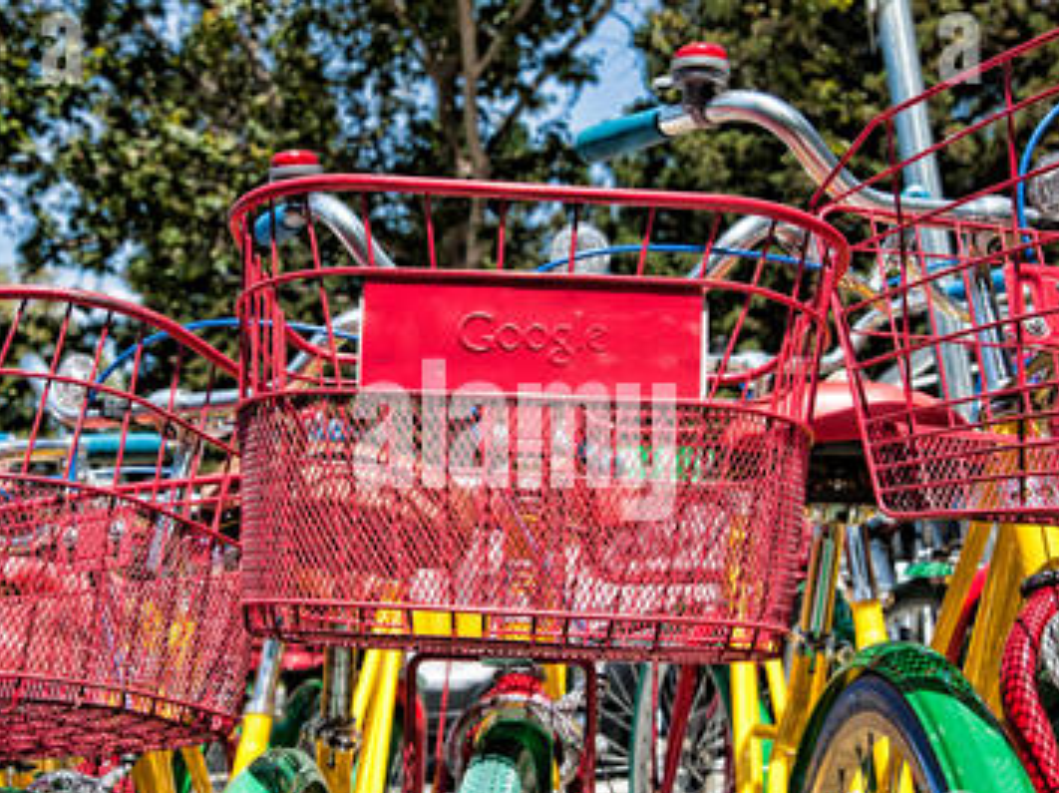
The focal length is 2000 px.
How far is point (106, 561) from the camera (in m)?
1.533
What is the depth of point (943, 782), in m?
1.415
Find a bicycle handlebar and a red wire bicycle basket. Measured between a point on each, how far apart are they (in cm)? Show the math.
Bicycle handlebar: pixel (788, 136), depth ≈ 173.1 cm
Red wire bicycle basket: pixel (528, 417), depth ≈ 134.1 cm
Offset across the image ≈ 34.2 cm
Depth offset = 173.1 - 134.1 = 39.0 cm
Straight-line distance = √(offset across the image² + depth offset²) = √(34.2² + 39.0²) = 51.9 cm
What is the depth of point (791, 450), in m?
1.421
